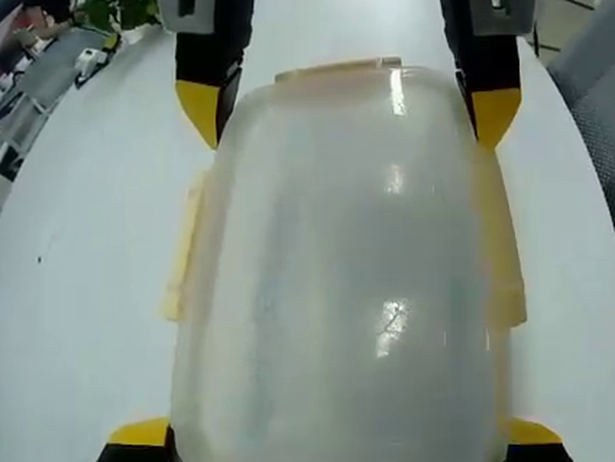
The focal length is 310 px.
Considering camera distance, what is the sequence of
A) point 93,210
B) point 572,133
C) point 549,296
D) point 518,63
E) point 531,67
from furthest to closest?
point 93,210
point 531,67
point 572,133
point 549,296
point 518,63

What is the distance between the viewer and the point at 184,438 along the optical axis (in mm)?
84

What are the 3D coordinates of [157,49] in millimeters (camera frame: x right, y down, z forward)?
(-312, -375, 486)

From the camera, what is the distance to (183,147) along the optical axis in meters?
0.27

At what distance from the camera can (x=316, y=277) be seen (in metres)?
0.10

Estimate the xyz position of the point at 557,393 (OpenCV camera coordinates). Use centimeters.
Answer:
(12.5, 7.8, 9.9)

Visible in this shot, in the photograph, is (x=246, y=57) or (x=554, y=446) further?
(x=246, y=57)

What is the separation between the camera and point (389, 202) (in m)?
0.10

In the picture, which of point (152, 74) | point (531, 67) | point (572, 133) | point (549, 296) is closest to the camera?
point (549, 296)

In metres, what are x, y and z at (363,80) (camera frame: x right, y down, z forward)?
(0.024, -0.072, 0.131)

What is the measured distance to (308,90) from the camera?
13.6 centimetres

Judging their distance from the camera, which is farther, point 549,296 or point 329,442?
point 549,296

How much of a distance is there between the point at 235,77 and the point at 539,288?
0.600ft

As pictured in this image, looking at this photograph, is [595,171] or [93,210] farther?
[93,210]

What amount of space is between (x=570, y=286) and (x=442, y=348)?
0.11 m

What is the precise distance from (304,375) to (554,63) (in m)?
0.32

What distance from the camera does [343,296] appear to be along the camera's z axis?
9.5 cm

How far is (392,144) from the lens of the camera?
0.379 ft

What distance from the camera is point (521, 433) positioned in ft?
0.21

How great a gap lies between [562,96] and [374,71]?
0.19 metres

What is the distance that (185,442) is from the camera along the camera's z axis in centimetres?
8.4

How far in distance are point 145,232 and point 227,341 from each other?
17.9cm

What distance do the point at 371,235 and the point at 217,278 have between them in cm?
5.8
